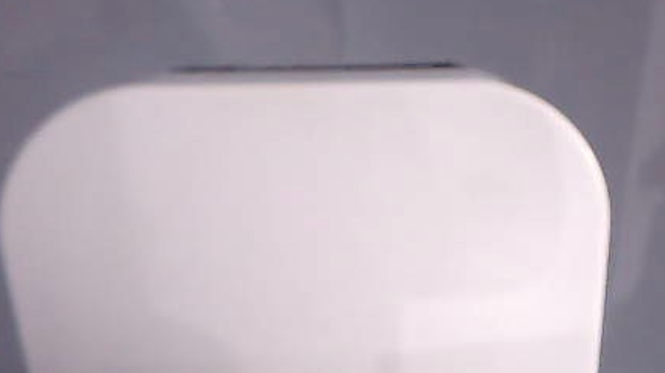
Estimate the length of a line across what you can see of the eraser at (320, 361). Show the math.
Actual size ≈ 6.2 cm
Edge pixels: (27, 366), (598, 358)
Apparent size = √((598 − 27)² + (366 − 358)²) = 571 px
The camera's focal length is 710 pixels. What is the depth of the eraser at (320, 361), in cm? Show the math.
Depth = focal length × actual size / apparent size = 710 × 6.2 / 571 = 7.7 cm
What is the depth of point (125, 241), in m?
0.071
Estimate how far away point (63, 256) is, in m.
0.071
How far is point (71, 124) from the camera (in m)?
0.066
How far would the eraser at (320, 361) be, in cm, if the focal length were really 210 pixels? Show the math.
Depth = focal length × actual size / apparent size = 210 × 6.2 / 571 = 2.3 cm
